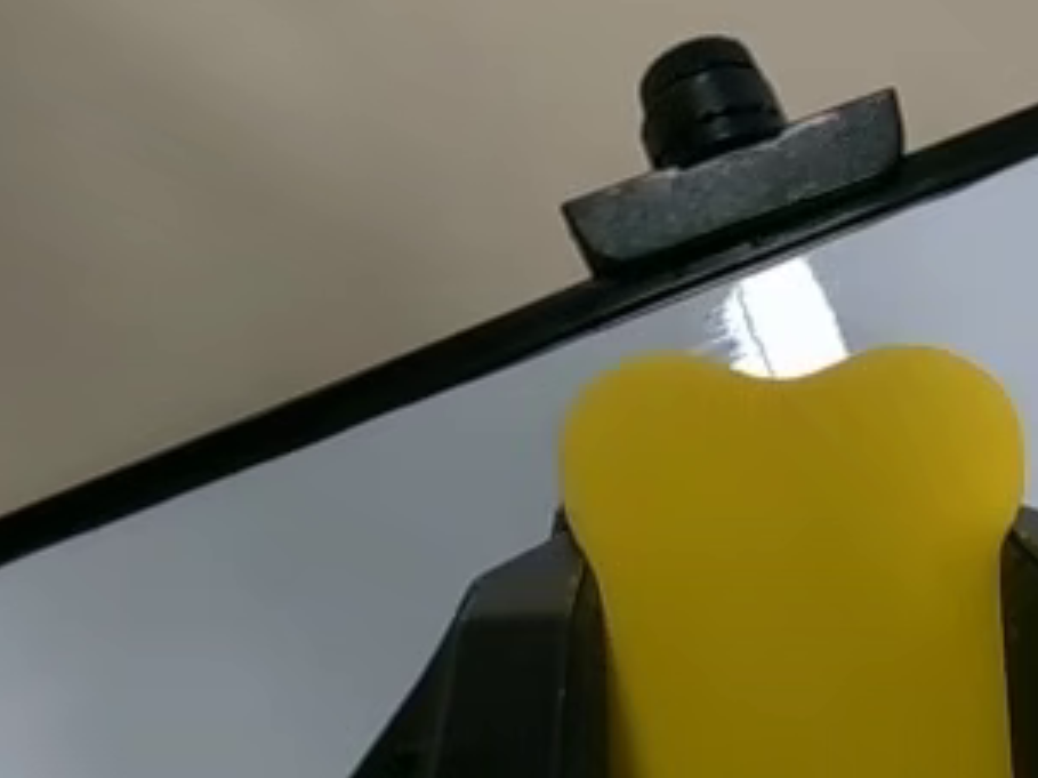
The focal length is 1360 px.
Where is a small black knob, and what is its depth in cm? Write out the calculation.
Location: (710, 94)
Endpoints: (646, 118), (762, 78)
Size in the image = sqrt((762 - 646)^2 + (118 - 78)^2) = 123 px
Physical size: about 1.1 cm
Distance from the camera = focal length * physical size / size in the image = 1360 * 1.1 / 123 = 12.2 cm
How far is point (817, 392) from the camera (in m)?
0.10
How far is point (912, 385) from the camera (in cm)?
9.8
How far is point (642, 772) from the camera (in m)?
0.09
